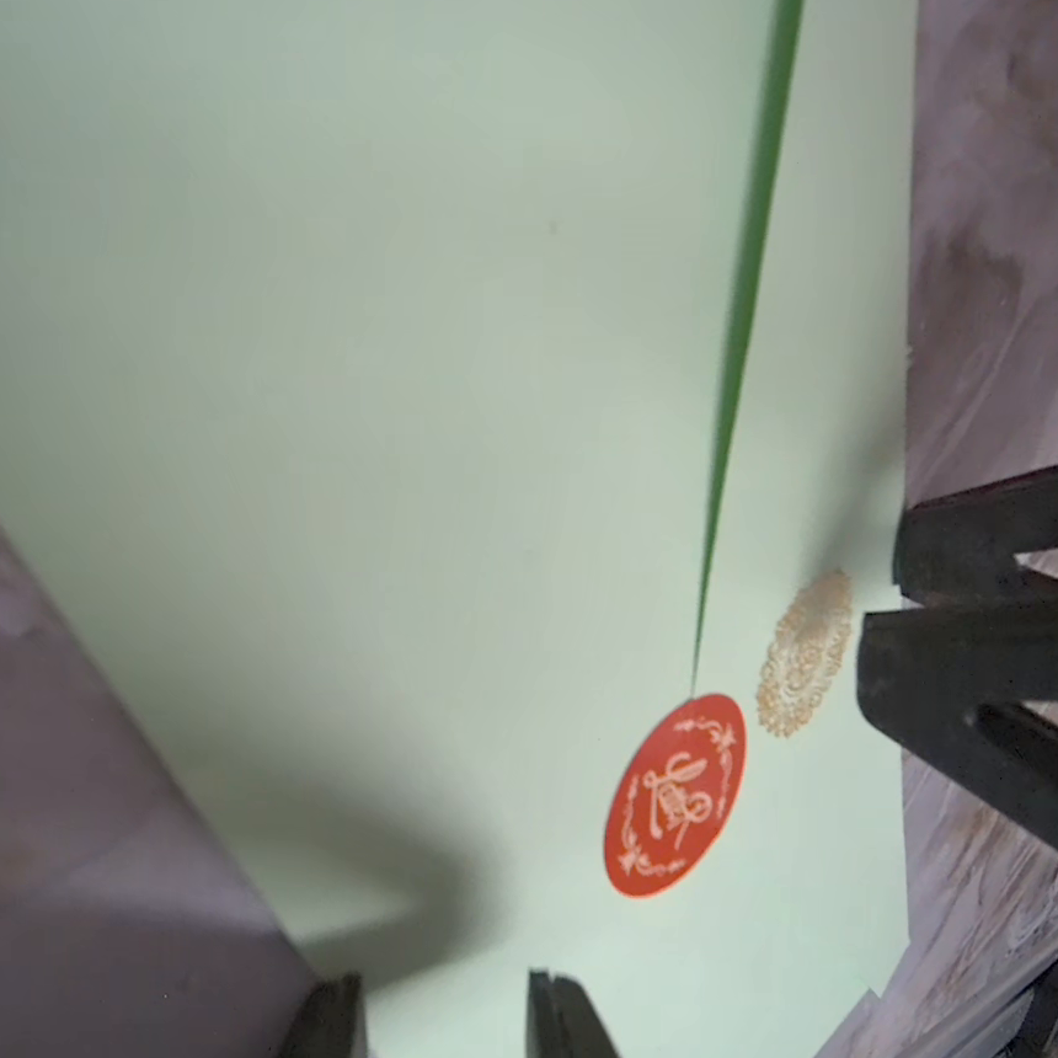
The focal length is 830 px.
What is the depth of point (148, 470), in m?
0.064
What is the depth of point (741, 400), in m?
0.102
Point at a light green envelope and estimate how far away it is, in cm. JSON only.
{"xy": [238, 131], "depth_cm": 6.0}
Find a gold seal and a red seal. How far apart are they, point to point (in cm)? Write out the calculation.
Gold seal: at (812, 632), depth: about 13.0 cm
Red seal: at (680, 781), depth: about 12.2 cm
Gap across the image: about 3.0 cm
Depth gap = 13.0 - 12.2 = 0.8 cm
Total distance = sqrt(gap across the image^2 + depth gap^2) = sqrt(3.0^2 + 0.8^2) = 3.1 cm
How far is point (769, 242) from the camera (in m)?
0.096
